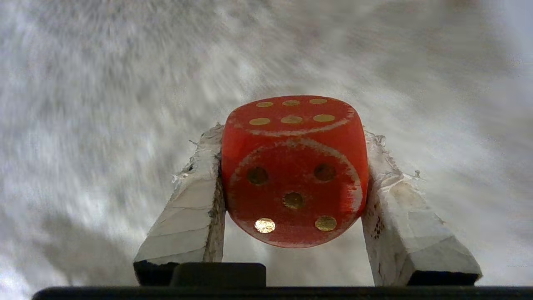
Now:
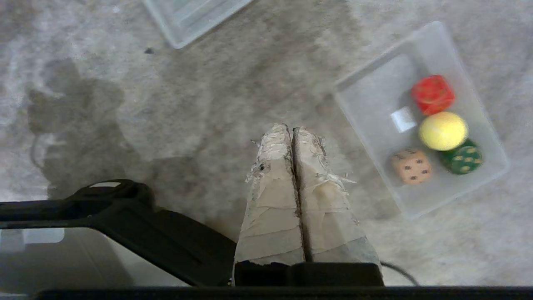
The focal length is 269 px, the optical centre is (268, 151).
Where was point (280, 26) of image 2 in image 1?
out of view
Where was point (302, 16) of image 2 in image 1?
out of view
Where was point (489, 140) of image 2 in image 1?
out of view
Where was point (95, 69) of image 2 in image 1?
out of view
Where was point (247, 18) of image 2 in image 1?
out of view
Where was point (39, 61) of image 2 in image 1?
out of view
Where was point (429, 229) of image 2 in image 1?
out of view
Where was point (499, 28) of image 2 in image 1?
out of view
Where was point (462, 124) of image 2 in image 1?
out of view
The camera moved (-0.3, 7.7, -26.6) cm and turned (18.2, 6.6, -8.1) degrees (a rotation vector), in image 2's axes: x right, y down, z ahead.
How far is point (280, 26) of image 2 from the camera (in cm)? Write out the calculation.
Match in image 1: out of view, so can't triangulate
Estimated depth ~ 46.2 cm
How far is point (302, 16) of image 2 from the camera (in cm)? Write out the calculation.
Match in image 1: out of view, so can't triangulate
Estimated depth ~ 45.6 cm
